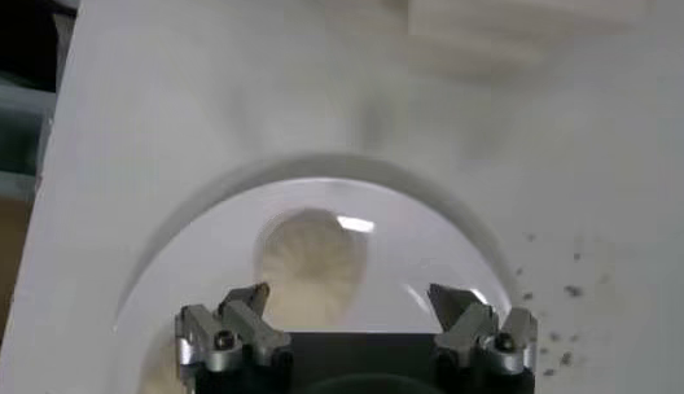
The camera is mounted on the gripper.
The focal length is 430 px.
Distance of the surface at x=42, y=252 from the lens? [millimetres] around 324 mm
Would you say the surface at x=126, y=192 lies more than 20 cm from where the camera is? yes
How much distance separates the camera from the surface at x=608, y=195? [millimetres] around 382 mm
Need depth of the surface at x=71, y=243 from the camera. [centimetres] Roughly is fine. around 33 cm
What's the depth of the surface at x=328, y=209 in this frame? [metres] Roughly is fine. around 0.33 m
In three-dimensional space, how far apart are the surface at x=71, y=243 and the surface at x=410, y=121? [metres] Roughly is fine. around 0.29 m
